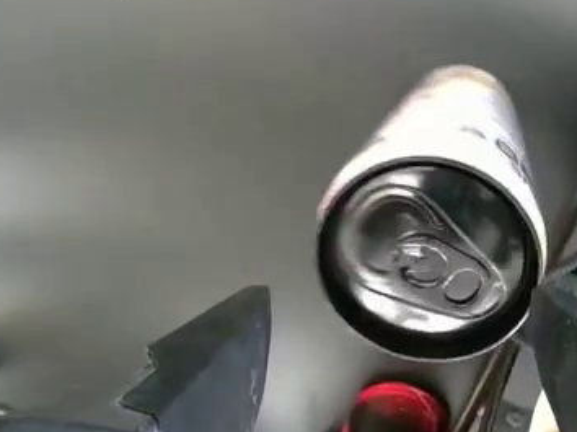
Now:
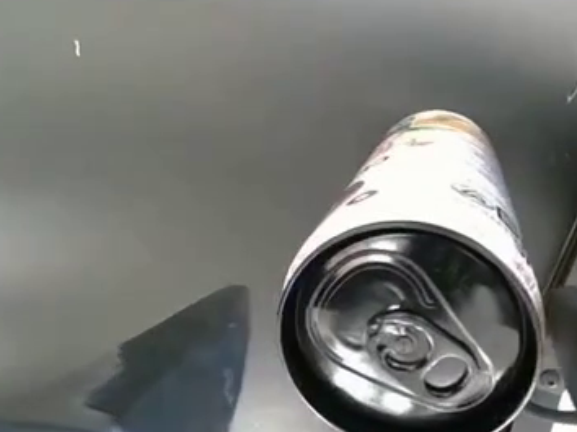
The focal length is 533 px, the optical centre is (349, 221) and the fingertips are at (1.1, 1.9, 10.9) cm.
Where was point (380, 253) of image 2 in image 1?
[398, 187]
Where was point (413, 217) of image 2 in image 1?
[426, 153]
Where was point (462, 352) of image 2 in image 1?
[475, 266]
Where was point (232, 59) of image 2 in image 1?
[263, 10]
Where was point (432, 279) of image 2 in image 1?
[443, 209]
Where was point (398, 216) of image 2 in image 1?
[414, 152]
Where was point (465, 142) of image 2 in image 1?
[481, 92]
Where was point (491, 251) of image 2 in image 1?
[495, 179]
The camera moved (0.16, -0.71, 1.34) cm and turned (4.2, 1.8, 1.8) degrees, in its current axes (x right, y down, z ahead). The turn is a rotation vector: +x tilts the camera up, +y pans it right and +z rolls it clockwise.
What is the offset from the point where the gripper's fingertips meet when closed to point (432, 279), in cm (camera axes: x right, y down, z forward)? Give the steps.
Match in image 1: (443, 209)
Lens distortion: small
With the camera's turn undone = (443, 209) rotated by (-4.2, -1.8, -1.8) degrees = (426, 245)
Disparity in y = 245 - 279 = -34 px
Pixels from centre = 245 - 221 = 24 px
Depth = (focal length * move down - pixels from centre * move ahead) / disparity = (533 * (-0.71) - 24 * 1.34) / (-34) = (-378.43 - 32.16) / (-34) = -410.59 / (-34) = 12.1 cm
Right of the camera = (x - centre x) * depth / focal length = (432 - 349) * 12.1 / 533 = 1.9 cm
Down from the camera = (y - centre y) * depth / focal length = (279 - 221) * 12.1 / 533 = 1.3 cm
From the fingertips = (right, down, depth) - fingertips = (1.9, 1.3, 12.1) - (1.1, 1.9, 10.9) = (0.8, -0.6, 1.2) cm
Is that point where the fingertips would close? maybe
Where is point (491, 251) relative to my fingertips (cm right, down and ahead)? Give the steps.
Match in image 1: (495, 179)
Lens distortion: small
With the camera's turn undone = (495, 179) rotated by (-4.2, -1.8, -1.8) degrees = (476, 214)
Disparity in y = 214 - 251 = -37 px
Pixels from centre = 214 - 221 = -7 px
Depth = (focal length * move down - pixels from centre * move ahead) / disparity = (533 * (-0.71) - (-7) * 1.34) / (-37) = (-378.43 - (-9.38)) / (-37) = -369.05 / (-37) = 10.0 cm
Right of the camera = (x - centre x) * depth / focal length = (491 - 349) * 10.0 / 533 = 2.7 cm
Down from the camera = (y - centre y) * depth / focal length = (251 - 221) * 10.0 / 533 = 0.6 cm
From the fingertips = (right, down, depth) - fingertips = (2.7, 0.6, 10.0) - (1.1, 1.9, 10.9) = (1.6, -1.3, -0.9) cm
Is that point where the fingertips would close? maybe
